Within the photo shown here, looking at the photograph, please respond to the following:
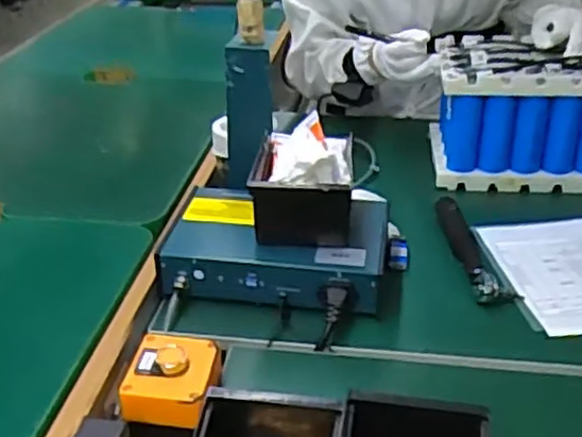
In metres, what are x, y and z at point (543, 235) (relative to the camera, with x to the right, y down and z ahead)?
(0.301, 0.020, 0.862)

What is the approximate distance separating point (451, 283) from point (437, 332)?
8.0cm

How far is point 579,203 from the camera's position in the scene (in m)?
0.97

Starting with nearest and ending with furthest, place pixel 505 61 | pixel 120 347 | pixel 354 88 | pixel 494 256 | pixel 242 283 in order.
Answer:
pixel 120 347
pixel 242 283
pixel 494 256
pixel 505 61
pixel 354 88

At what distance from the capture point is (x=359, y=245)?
0.73 m

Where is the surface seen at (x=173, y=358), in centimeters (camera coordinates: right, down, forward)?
(-10.2, 12.2, 62.4)

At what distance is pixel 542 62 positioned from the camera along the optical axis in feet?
3.12

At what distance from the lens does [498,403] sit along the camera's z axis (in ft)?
2.09

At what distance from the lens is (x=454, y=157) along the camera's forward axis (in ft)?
3.22

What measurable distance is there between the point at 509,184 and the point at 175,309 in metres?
0.48

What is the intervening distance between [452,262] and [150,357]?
359 mm

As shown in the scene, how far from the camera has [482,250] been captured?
0.83 m

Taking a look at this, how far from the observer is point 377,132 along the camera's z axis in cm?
114.2

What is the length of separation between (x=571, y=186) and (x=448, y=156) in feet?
0.54

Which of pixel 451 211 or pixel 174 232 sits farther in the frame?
pixel 451 211

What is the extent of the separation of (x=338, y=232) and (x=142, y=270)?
20.4 centimetres

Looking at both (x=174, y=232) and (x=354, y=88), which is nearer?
(x=174, y=232)

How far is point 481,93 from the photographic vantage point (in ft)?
2.95

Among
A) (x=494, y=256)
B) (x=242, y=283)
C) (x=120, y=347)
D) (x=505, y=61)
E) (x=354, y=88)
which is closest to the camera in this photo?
(x=120, y=347)

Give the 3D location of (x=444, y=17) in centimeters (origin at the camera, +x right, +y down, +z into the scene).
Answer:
(24.4, -31.9, 115.2)

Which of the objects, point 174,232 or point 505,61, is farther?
point 505,61

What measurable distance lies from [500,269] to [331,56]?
48.4cm

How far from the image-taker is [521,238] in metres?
0.86
